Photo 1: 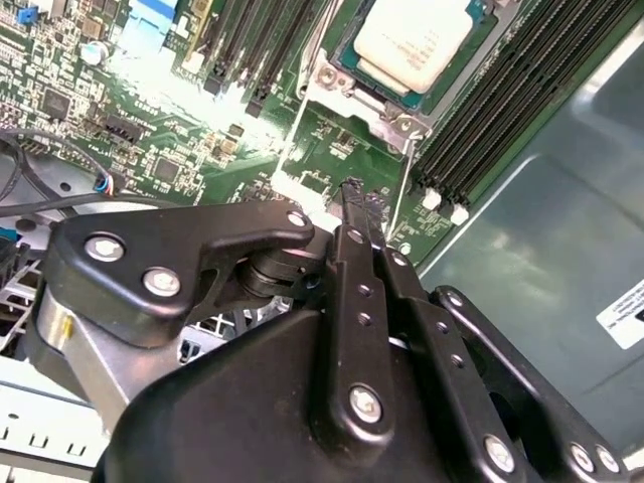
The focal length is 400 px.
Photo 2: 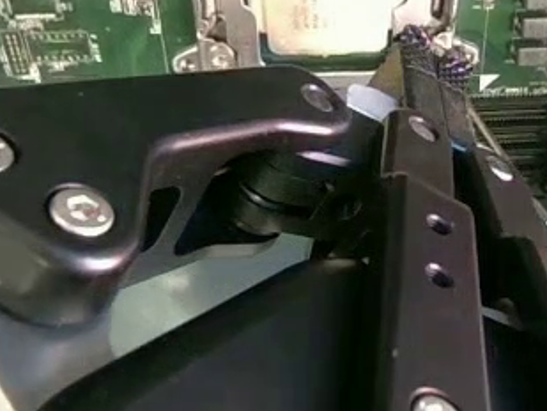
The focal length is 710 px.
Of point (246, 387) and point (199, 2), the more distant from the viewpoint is point (199, 2).
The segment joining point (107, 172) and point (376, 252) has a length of 0.033 m.
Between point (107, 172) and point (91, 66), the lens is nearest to point (107, 172).
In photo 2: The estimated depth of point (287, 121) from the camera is 0.103 m.
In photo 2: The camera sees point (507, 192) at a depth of 0.115 m.
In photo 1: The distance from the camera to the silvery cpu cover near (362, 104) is 0.193 m.
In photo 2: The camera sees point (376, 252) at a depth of 0.088 m.
